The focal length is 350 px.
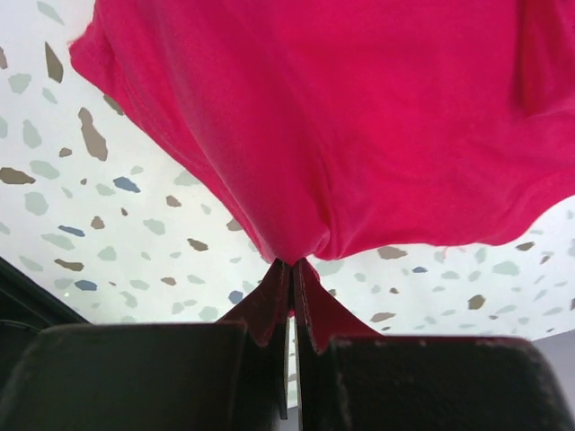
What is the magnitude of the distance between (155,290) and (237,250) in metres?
0.08

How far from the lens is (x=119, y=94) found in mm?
180

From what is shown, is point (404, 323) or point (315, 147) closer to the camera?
point (315, 147)

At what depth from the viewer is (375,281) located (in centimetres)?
27.9

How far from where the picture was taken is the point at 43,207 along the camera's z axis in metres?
0.23

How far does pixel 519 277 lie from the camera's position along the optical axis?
0.930 ft

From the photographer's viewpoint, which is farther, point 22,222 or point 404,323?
point 404,323

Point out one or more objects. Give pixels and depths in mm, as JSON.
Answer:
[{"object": "cloth", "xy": [359, 117], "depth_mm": 198}]

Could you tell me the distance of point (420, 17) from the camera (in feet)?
0.55

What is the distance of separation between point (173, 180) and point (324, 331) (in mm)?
173

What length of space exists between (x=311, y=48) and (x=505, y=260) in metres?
0.22

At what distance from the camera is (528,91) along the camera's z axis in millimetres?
188

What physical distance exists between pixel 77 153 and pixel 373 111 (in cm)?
17.2

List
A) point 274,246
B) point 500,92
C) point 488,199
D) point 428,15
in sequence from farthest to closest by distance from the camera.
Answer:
point 488,199, point 500,92, point 428,15, point 274,246

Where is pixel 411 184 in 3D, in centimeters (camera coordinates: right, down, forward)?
(7.4, -2.3, 22.2)

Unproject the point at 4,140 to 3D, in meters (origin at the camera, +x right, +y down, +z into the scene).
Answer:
(-0.164, -0.046, 0.198)

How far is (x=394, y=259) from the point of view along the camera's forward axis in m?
0.27

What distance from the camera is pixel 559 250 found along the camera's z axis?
0.27m
